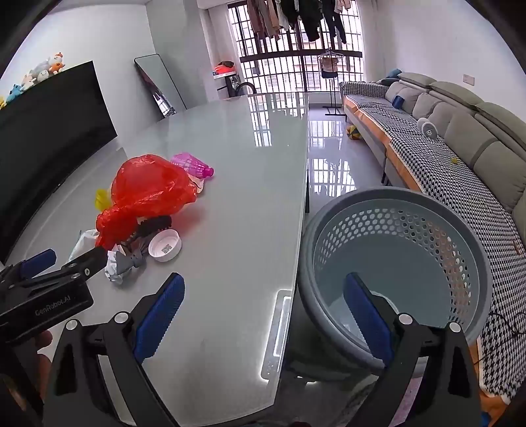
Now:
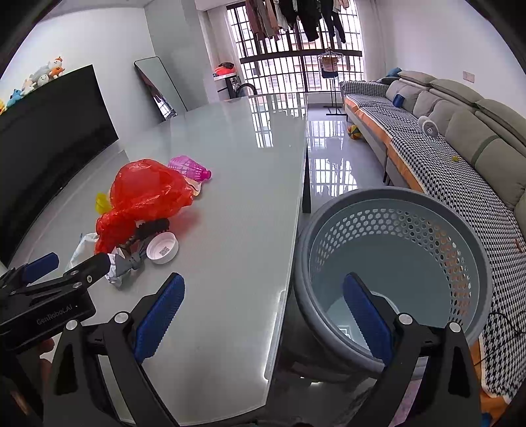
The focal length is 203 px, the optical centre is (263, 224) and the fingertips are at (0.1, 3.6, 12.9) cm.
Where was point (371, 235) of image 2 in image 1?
[372, 235]
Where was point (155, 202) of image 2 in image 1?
[158, 198]
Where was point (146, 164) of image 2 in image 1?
[150, 159]
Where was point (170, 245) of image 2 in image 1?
[173, 243]
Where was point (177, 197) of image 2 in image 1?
[181, 194]
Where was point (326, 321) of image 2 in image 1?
[330, 317]
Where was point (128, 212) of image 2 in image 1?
[130, 208]
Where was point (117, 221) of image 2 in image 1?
[118, 217]
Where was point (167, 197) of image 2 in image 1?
[170, 193]
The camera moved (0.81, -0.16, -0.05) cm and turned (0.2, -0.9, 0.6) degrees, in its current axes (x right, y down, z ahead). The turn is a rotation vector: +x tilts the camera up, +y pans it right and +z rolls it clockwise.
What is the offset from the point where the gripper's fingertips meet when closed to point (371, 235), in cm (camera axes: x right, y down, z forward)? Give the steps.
Match in image 1: (372, 235)
Lens distortion: too large to triangulate
Depth ≈ 30.6 cm
Right of the camera ≈ 18.2 cm
Down from the camera ≈ 2.0 cm
Offset = (right, down, depth) − fingertips = (18.2, 2.0, 30.6) − (0.1, 3.6, 12.9) = (18.1, -1.6, 17.7) cm
Would closing now pinch that exact spot? no
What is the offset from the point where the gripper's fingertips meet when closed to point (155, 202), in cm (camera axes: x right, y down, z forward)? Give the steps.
Match in image 1: (158, 198)
Lens distortion: too large to triangulate
Depth ≈ 19.6 cm
Right of the camera ≈ -11.8 cm
Down from the camera ≈ -2.4 cm
Offset = (right, down, depth) − fingertips = (-11.8, -2.4, 19.6) − (0.1, 3.6, 12.9) = (-11.9, -6.0, 6.7) cm
Would closing now pinch that exact spot? no
